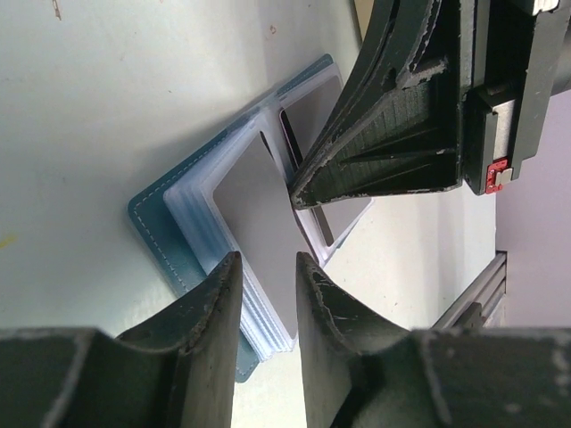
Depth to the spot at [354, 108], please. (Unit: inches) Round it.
6 in, roughly.

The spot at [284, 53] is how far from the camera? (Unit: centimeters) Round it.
20 cm.

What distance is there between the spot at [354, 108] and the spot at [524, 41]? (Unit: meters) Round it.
Close to 0.06 m.

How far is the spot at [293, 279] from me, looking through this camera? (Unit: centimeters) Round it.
It's 18 cm away.

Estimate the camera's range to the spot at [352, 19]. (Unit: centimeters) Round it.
25 cm from the camera.

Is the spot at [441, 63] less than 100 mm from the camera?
nope

